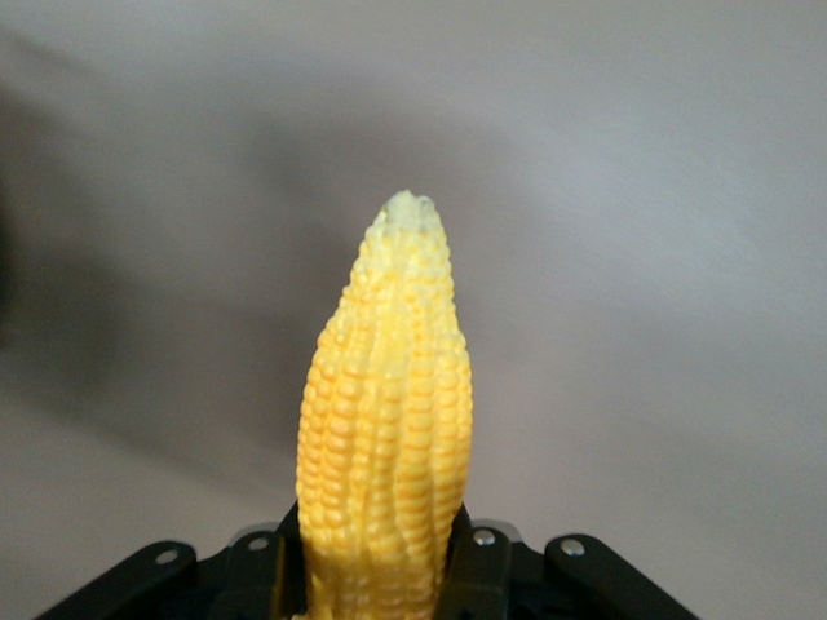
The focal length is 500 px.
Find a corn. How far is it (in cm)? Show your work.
Location: (385, 406)
Endpoints: (303, 402), (470, 411)
Size in pixels = sqrt((470 - 303)^2 + (411 - 402)^2) = 167 px
Physical size ≈ 3.6 cm
Distance from the camera = focal length * physical size / size in pixels = 500 * 3.6 / 167 = 10.8 cm
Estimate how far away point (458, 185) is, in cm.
26.5
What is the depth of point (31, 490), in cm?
35.6
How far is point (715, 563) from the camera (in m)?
0.314
